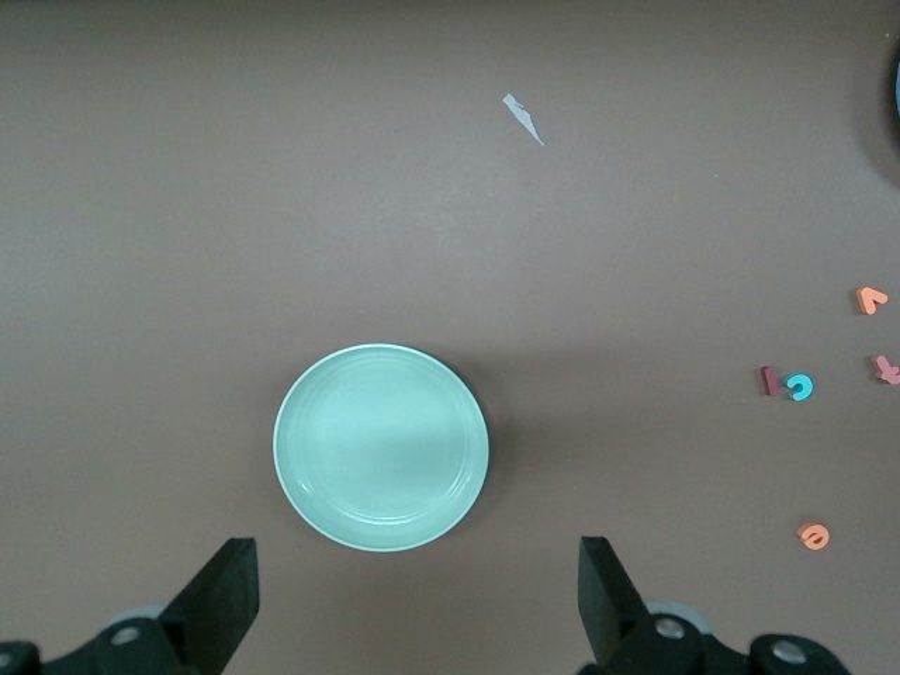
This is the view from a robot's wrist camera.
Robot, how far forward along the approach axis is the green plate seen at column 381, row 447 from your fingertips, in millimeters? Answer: ~349 millimeters
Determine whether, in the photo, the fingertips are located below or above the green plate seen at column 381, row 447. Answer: Below
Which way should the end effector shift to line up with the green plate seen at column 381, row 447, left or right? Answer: Left
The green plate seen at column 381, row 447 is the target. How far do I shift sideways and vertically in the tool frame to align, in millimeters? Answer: Left by 59 millimeters, then down by 67 millimeters
